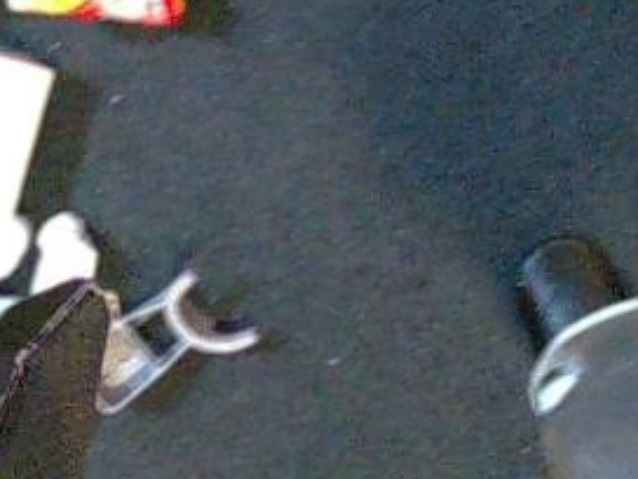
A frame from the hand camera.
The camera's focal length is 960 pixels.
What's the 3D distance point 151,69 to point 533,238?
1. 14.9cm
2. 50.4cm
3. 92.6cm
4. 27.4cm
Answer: 4
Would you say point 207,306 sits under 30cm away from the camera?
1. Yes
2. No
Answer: 2
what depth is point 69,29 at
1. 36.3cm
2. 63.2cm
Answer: 2
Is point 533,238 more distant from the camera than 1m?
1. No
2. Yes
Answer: 1
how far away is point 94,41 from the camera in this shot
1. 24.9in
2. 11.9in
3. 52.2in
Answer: 1
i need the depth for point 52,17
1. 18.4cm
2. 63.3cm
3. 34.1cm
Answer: 2
